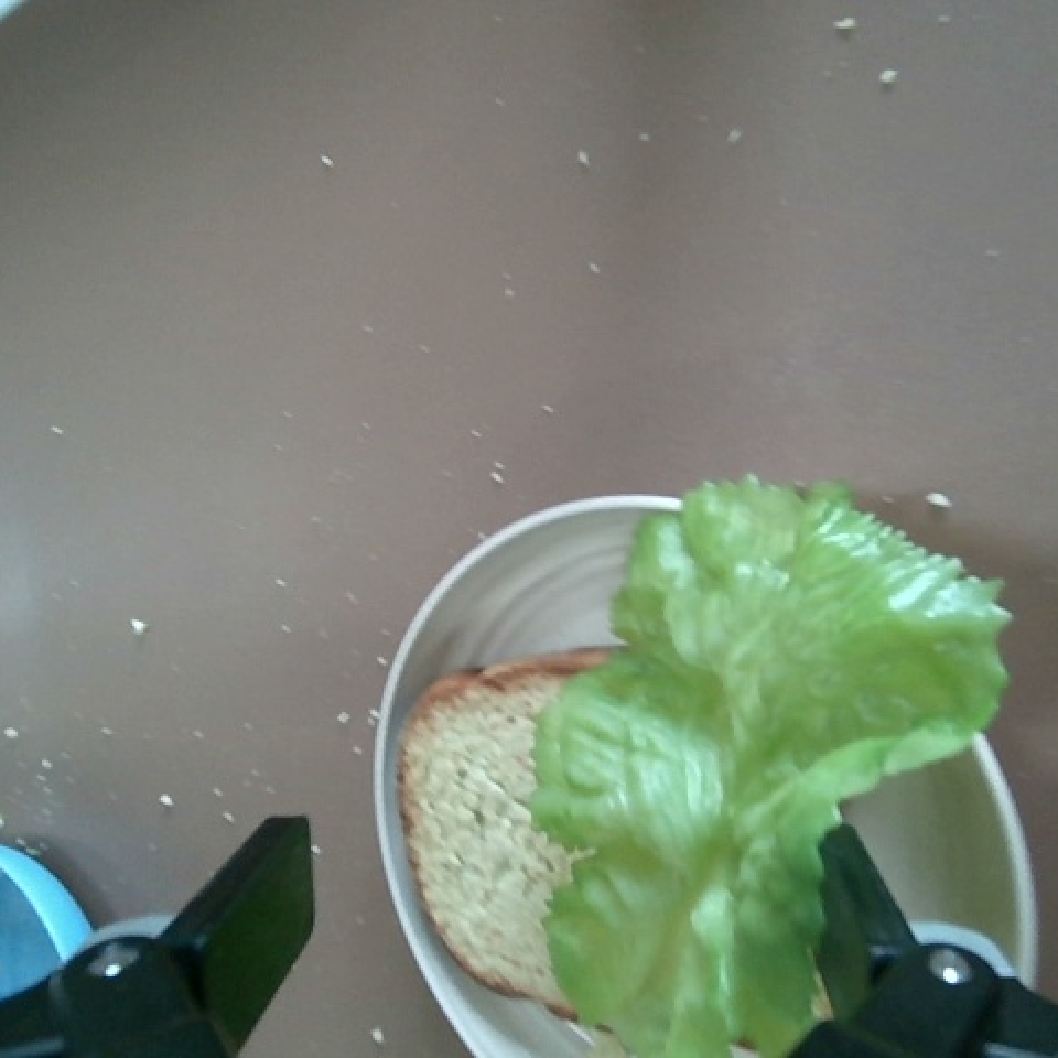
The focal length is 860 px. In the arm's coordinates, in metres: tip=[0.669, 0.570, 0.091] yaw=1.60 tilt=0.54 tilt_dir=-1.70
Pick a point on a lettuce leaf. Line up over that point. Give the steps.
Lettuce leaf: at (807, 655)
Spot straight below the gripper: (568, 843)
Gap right in the picture ≈ 0.044 m
Gap up in the picture ≈ 0.038 m
Picture right, in the arm's axes = (cos(yaw), sin(yaw)) = (cos(1.60), sin(1.60)) = (-0.029, 1.000)
Picture up, in the arm's axes = (-sin(yaw), cos(yaw)) = (-1.000, -0.029)
Move = gap right × picture right + gap up × picture up = 0.044 × (-0.029, 1.000) + 0.038 × (-1.000, -0.029) = (-0.039, 0.043) m
Goal = tip + move = (0.669, 0.570) + (-0.039, 0.043) = (0.630, 0.613) m
Length of the move = √((-0.039)² + 0.043²) = 0.058 m
Lined up before moving (within 0.02 m)? 0.058 ≥ 0.02, so no
